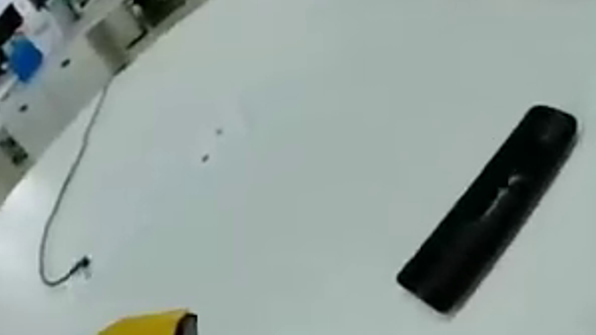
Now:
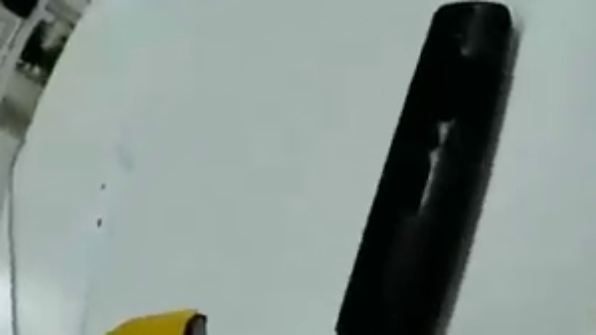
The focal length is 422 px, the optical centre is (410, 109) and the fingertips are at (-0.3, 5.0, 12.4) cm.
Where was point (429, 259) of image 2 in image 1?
[478, 249]
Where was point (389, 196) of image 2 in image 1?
[465, 206]
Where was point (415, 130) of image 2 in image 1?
[495, 174]
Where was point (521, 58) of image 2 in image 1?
[575, 153]
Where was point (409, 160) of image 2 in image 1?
[485, 189]
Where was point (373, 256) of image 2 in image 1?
[441, 237]
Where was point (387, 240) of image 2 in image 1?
[455, 231]
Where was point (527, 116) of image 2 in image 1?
[571, 190]
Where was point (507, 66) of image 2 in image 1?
[564, 154]
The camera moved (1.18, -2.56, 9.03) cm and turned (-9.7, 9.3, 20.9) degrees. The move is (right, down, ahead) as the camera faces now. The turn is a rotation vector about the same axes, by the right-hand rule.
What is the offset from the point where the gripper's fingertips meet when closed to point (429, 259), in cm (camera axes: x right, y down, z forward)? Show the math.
Match in image 1: (478, 249)
Lens distortion: small
Without the rotation = (478, 249) rotated by (9.7, -9.3, -20.9) degrees = (439, 153)
Disparity in y = 153 - 259 = -106 px
Pixels from centre = 153 - 109 = 44 px
Depth = (focal length · move down - pixels from centre · move ahead) / disparity = (422 · (-2.56) - 44 · 9.03) / (-106) = (-1080.32 - 397.32) / (-106) = -1477.64 / (-106) = 13.9 cm
Right of the camera ≈ 0.7 cm
Down from the camera ≈ 5.2 cm
Offset = (right, down, depth) - fingertips = (0.7, 5.2, 13.9) - (-0.3, 5.0, 12.4) = (1.0, 0.2, 1.5) cm
Would closing now pinch that exact spot? no
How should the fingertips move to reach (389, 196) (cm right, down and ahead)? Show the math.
Match in image 1: (465, 206)
Lens distortion: small
Without the rotation = (465, 206) rotated by (9.7, -9.3, -20.9) degrees = (414, 121)
Disparity in y = 121 - 196 = -75 px
Pixels from centre = 121 - 109 = 12 px
Depth = (focal length · move down - pixels from centre · move ahead) / disparity = (422 · (-2.56) - 12 · 9.03) / (-75) = (-1080.32 - 108.36) / (-75) = -1188.68 / (-75) = 15.8 cm
Right of the camera = (x - centre x) · depth / focal length = (389 - 410) · 15.8 / 422 = -0.8 cm
Down from the camera = (y - centre y) · depth / focal length = (196 - 109) · 15.8 / 422 = 3.3 cm
Offset = (right, down, depth) - fingertips = (-0.8, 3.3, 15.8) - (-0.3, 5.0, 12.4) = (-0.5, -1.7, 3.4) cm
Would closing now pinch that exact spot? no
